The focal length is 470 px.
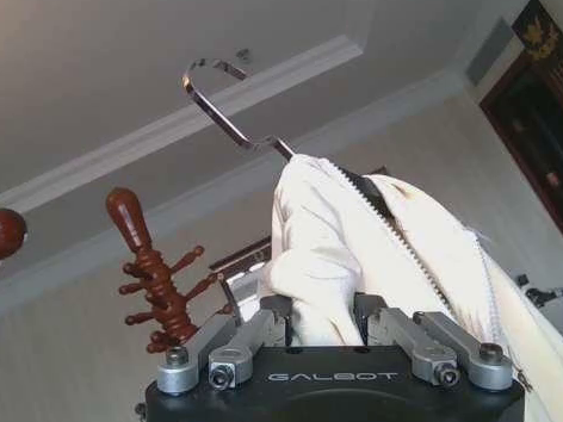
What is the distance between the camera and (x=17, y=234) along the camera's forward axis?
291 mm

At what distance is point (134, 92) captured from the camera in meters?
2.41

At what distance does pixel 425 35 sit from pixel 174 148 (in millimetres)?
1813

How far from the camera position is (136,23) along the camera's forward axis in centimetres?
197.6

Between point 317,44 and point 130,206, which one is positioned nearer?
point 130,206

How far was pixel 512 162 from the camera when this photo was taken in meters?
3.68

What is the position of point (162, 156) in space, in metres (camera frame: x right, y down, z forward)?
(-0.732, -0.337, 2.923)

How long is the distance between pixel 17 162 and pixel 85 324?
1.54m

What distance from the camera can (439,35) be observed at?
3.19 m

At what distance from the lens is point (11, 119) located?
2.17 metres

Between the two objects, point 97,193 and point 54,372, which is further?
point 54,372

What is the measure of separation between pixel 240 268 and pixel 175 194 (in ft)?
2.48

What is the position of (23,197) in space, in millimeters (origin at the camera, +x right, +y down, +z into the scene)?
(-1481, -80, 2722)

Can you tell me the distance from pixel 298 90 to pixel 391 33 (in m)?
0.67

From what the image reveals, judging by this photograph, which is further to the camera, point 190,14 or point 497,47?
point 497,47

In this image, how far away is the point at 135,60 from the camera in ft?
7.18

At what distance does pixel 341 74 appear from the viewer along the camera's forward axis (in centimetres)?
302.6
